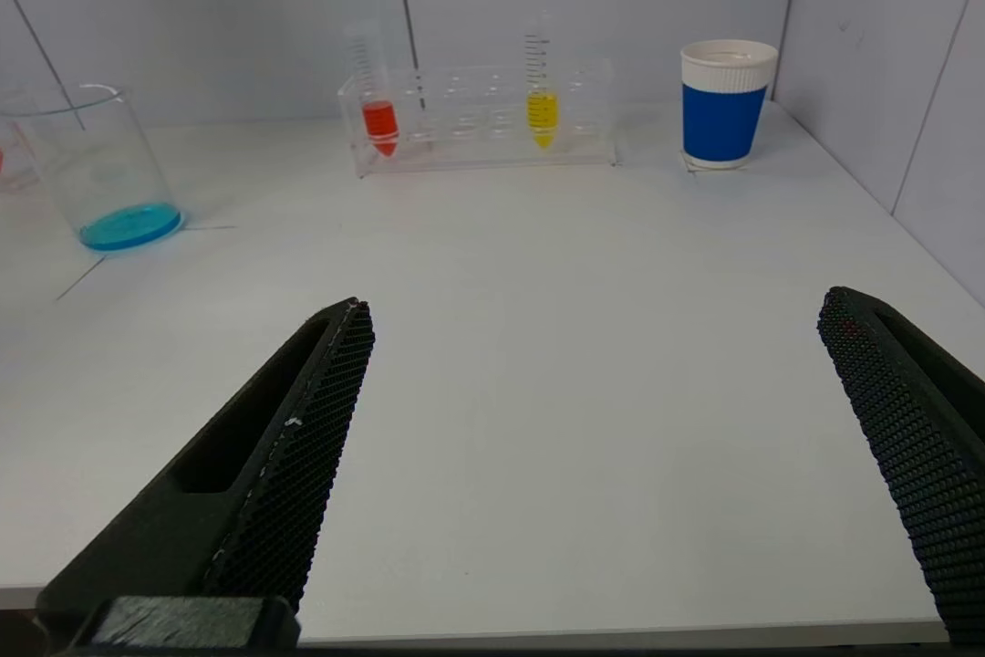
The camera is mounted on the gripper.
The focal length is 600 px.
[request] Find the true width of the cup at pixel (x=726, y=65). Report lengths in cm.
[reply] approximately 6.4 cm
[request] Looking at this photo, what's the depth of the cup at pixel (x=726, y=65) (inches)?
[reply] approximately 18.0 in
